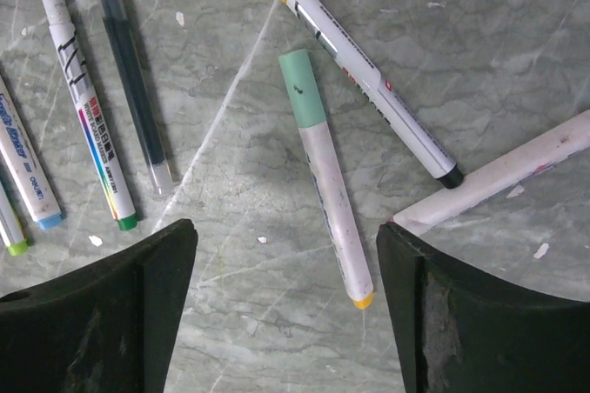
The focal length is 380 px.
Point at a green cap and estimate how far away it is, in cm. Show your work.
Position in the image: (295, 64)
Edges: (292, 52), (313, 125)
Span in pixels = √((313 − 292)² + (125 − 52)²) = 76 px
Physical span ≈ 3.0 cm
Depth = focal length × physical span / span in pixels = 380 × 3.0 / 76 = 15.0 cm
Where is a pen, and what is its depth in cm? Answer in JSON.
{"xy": [446, 176], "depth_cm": 15.4}
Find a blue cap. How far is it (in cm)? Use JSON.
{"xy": [51, 221], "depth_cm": 20.2}
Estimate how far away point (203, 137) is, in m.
0.177
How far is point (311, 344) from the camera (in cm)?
21.0
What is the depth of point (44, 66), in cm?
17.9
